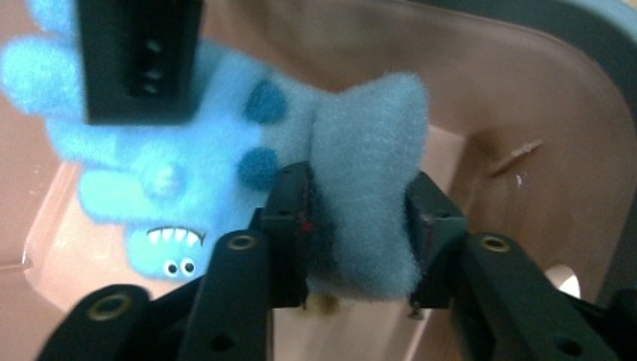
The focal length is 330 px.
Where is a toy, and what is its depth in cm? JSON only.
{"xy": [176, 182], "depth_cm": 9.0}
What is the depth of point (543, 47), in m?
0.08
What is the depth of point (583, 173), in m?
0.09
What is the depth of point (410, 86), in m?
0.09
